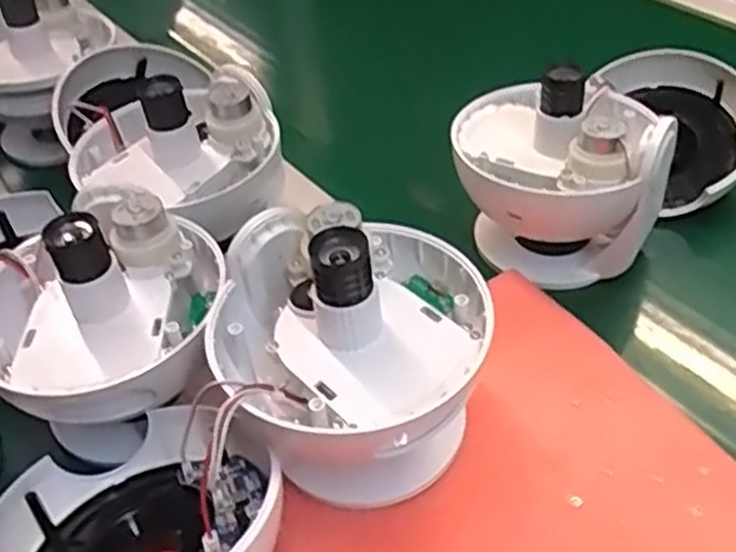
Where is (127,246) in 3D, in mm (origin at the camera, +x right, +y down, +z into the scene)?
(-113, -14, 376)

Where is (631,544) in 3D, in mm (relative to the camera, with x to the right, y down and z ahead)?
(110, 112, 326)

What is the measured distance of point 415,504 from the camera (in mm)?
349

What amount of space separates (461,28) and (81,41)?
0.964 meters

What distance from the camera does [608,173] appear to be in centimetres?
40.2

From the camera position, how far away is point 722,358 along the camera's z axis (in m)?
0.402

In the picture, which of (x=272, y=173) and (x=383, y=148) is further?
(x=383, y=148)

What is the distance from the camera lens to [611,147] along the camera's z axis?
0.394 m

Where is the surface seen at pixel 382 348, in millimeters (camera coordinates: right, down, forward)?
(6, 30, 326)

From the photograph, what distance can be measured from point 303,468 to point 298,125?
1.257 metres

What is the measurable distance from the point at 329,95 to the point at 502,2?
35.6cm

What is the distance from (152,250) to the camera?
380mm

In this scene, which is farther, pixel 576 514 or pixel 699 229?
pixel 699 229

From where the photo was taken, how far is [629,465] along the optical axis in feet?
1.147

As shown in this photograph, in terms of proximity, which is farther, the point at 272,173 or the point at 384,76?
the point at 384,76

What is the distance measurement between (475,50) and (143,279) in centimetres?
118.2

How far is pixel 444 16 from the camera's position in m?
1.412

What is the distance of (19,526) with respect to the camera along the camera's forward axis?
1.092 feet

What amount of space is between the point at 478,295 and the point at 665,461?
11.5cm

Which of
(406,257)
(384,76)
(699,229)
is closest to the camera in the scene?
(406,257)

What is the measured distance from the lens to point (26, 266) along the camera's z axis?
0.392 meters

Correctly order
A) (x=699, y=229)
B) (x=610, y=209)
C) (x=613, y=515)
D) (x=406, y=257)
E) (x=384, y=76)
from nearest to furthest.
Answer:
(x=613, y=515) → (x=406, y=257) → (x=610, y=209) → (x=699, y=229) → (x=384, y=76)

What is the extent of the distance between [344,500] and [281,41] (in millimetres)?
1185
